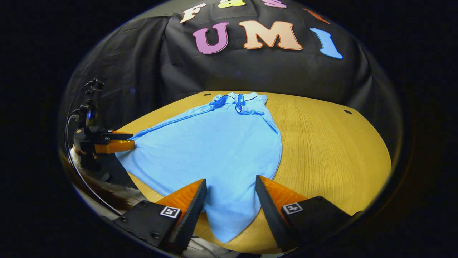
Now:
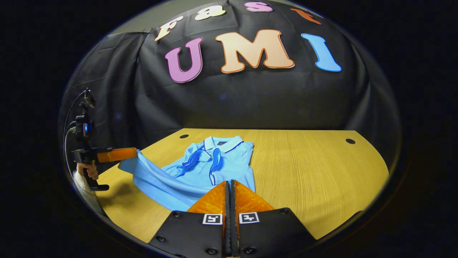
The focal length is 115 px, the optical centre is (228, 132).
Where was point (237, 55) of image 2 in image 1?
[256, 36]
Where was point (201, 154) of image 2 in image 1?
[227, 98]
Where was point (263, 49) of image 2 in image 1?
[278, 35]
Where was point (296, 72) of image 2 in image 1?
[303, 54]
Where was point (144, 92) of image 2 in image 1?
[170, 61]
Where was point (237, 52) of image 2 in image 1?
[257, 35]
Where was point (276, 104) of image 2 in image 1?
[286, 75]
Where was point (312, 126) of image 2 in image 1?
[315, 97]
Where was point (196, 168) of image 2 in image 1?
[223, 106]
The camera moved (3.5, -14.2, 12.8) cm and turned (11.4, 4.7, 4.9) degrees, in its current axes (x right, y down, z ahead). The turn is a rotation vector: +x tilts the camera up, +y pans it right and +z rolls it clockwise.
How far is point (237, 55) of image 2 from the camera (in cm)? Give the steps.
Same point in image 1: (256, 36)
Lens distortion: too large to triangulate
Estimated depth ≈ 44.9 cm
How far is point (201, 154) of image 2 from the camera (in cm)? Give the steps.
Same point in image 1: (227, 98)
Lens distortion: too large to triangulate
Estimated depth ≈ 37.2 cm
